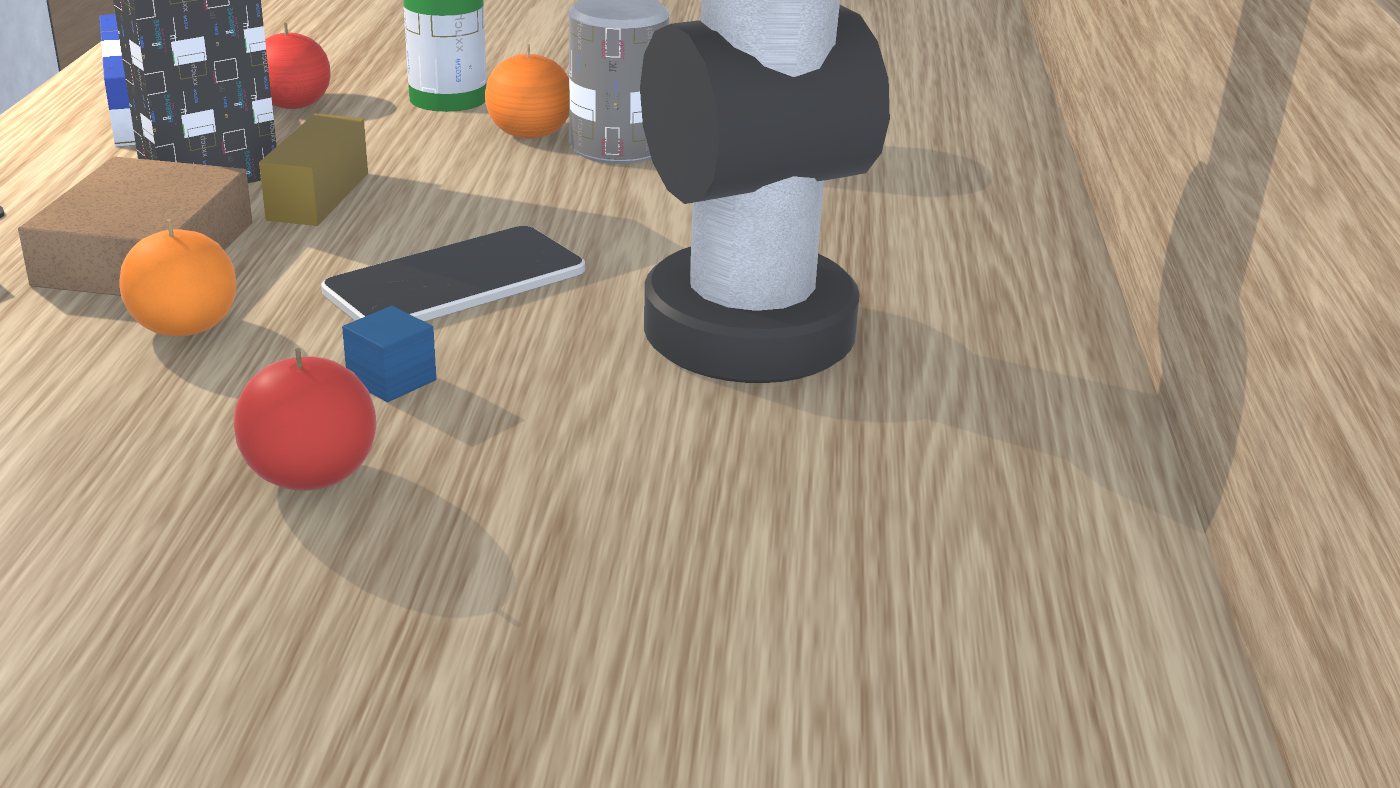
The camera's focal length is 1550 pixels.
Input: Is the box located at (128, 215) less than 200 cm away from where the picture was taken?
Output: yes
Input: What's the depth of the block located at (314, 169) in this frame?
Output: About 104 cm.
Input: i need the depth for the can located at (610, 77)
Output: 113 cm or so.
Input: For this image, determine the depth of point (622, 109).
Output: Maybe 114 cm.
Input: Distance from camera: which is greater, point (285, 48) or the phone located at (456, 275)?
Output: Point (285, 48) sits farther back.
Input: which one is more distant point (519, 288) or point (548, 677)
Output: It's point (519, 288).
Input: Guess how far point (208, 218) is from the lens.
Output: Point (208, 218) sits about 98 cm away.
